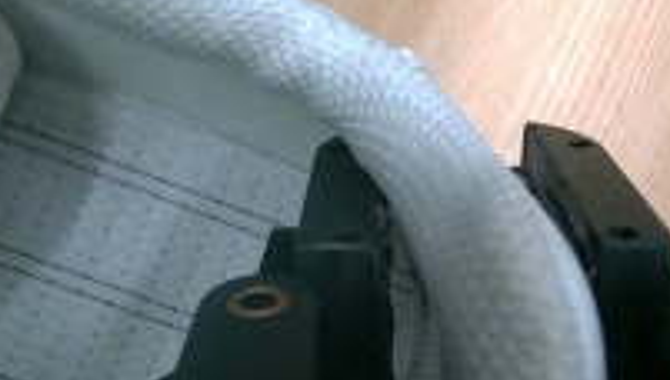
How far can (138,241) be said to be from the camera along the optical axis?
14.6cm

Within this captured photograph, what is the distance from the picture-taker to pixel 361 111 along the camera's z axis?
0.099 meters

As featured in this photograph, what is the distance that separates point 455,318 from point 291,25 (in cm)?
4.9

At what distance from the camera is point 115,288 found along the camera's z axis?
144 mm

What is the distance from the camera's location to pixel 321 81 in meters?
0.104

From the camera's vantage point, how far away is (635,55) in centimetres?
16.3

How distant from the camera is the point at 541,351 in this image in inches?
2.85

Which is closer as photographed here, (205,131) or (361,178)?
(361,178)

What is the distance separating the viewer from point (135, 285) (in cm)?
14.4

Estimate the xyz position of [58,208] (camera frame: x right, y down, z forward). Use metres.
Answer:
(-0.054, 0.004, 0.146)

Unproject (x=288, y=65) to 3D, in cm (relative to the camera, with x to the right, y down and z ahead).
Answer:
(-0.6, -1.8, 10.6)

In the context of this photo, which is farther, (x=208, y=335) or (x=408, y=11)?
(x=408, y=11)

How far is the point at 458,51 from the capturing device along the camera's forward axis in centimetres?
15.8

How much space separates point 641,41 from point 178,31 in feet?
0.366

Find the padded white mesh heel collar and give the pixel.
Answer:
[478,281]

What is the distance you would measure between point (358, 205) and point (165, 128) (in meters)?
0.070

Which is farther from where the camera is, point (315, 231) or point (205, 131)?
point (205, 131)

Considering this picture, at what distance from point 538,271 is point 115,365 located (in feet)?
0.301
